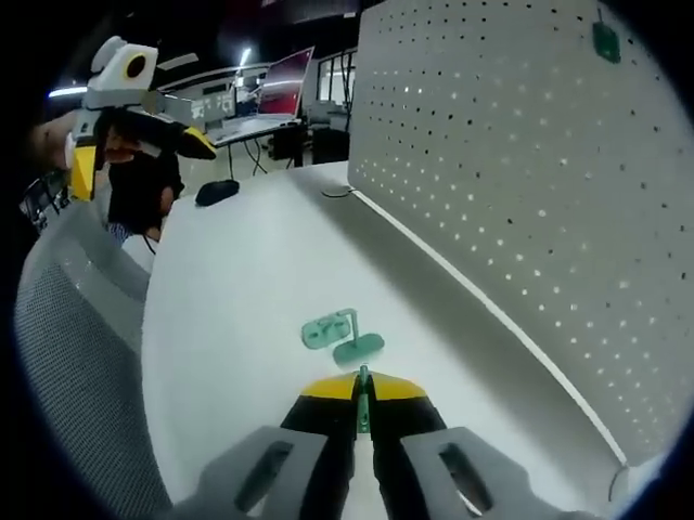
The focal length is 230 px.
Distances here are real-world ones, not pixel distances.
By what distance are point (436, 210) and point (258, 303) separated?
23.0 centimetres

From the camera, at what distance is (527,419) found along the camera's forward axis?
0.435 feet

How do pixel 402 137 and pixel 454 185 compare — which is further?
pixel 402 137

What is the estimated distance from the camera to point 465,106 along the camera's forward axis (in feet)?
0.57

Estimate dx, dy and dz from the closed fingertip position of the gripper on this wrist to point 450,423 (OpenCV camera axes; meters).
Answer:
(0.060, 0.070, 0.014)

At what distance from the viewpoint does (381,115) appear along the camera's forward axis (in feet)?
0.94

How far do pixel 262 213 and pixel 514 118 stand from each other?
37.4 cm

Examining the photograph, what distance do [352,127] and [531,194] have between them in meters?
0.32

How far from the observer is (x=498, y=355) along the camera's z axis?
18.8cm

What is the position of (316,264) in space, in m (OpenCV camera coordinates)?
(-0.053, -0.002, 0.270)

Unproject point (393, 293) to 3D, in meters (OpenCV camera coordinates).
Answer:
(0.035, 0.029, 0.246)

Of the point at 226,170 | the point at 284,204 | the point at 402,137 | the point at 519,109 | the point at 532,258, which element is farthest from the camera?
the point at 226,170

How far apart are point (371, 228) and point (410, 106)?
0.18 metres

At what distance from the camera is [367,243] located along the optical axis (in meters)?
0.31

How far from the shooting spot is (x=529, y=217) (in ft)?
0.54

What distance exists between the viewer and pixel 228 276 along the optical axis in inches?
9.51

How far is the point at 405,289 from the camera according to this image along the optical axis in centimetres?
25.0

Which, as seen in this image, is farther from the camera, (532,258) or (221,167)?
(221,167)

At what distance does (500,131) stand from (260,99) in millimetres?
898

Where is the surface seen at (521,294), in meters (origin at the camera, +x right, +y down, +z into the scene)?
(0.164, 0.029, 0.193)

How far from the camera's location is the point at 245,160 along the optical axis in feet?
9.61

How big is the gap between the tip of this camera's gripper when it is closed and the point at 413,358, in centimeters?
7.5

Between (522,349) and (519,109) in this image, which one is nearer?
(519,109)

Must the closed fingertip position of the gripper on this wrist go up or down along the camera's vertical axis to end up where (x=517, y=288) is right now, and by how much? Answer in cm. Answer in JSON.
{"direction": "up", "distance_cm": 3.2}

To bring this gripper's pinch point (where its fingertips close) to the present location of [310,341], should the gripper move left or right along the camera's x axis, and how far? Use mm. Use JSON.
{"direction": "left", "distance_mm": 55}

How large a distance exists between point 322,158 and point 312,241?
243.2 cm

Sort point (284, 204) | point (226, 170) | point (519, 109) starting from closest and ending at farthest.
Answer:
point (519, 109) < point (284, 204) < point (226, 170)
